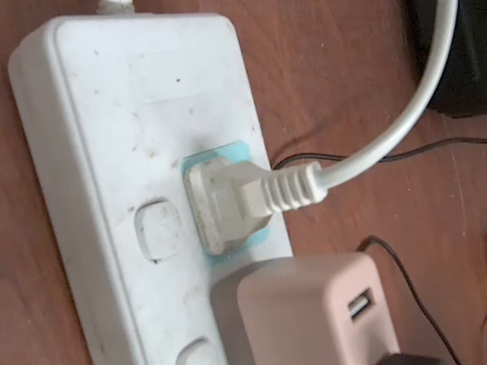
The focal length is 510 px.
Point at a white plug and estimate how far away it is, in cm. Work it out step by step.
Position in the image: (239, 192)
Endpoints: (193, 214), (320, 172)
Span in pixels = √((320 − 193)² + (214 − 172)²) = 134 px
Actual span ≈ 4.0 cm
Depth = focal length × actual span / span in pixels = 510 × 4.0 / 134 = 15.2 cm
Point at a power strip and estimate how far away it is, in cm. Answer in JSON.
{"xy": [133, 91], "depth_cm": 14.8}
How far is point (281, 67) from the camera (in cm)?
24.1
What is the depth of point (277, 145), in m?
0.234
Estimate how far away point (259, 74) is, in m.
0.230
